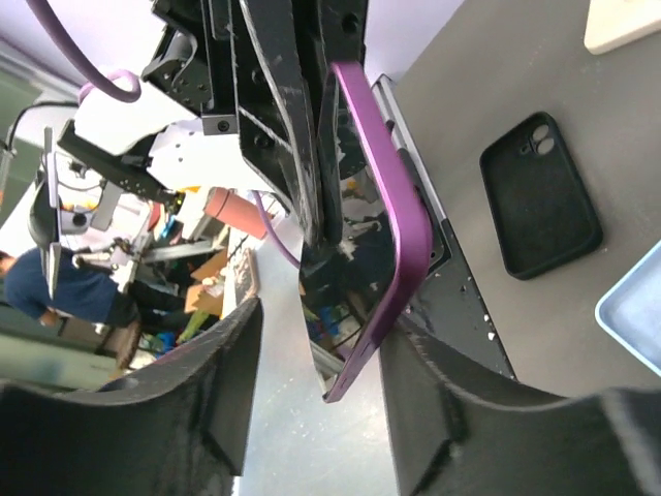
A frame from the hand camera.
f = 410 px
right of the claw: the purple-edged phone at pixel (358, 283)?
yes

